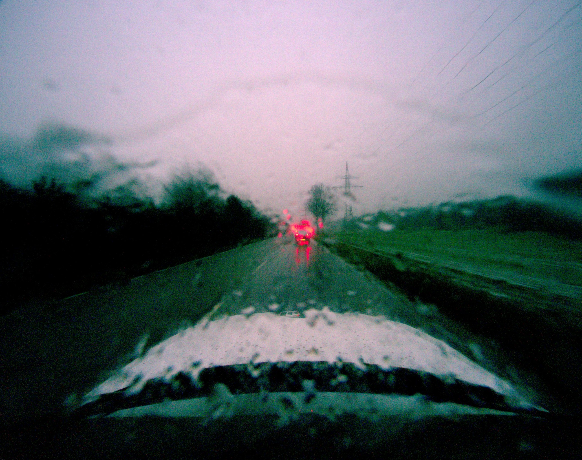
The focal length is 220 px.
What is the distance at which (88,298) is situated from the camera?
17.0 feet

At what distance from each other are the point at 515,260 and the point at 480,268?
241 inches

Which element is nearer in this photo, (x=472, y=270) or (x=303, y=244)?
(x=472, y=270)

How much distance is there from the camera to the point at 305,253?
23.0 m

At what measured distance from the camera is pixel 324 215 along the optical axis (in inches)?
1716

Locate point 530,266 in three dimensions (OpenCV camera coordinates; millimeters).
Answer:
(17692, 2825, 16391)

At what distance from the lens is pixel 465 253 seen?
25.0 metres

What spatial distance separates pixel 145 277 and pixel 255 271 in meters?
3.76

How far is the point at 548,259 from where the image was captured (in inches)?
762

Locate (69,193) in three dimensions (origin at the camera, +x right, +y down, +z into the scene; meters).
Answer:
(-10.60, -1.63, 10.23)

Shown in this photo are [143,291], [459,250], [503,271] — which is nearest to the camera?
[143,291]

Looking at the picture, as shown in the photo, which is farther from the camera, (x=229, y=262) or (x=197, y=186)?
(x=197, y=186)

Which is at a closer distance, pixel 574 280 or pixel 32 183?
pixel 32 183

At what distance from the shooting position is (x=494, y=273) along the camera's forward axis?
1456 cm

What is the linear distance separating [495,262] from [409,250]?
1131 centimetres

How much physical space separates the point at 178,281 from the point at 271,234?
44.9 meters

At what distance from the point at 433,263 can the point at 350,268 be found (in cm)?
1193

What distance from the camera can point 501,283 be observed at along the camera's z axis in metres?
11.0

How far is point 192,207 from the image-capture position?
935 inches

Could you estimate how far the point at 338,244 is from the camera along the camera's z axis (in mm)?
20135

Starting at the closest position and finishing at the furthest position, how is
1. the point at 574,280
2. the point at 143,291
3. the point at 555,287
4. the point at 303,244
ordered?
the point at 143,291
the point at 555,287
the point at 574,280
the point at 303,244

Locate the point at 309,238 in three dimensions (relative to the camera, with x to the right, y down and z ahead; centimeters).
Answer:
(157, 105, 2307)

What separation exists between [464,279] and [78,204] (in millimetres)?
20325
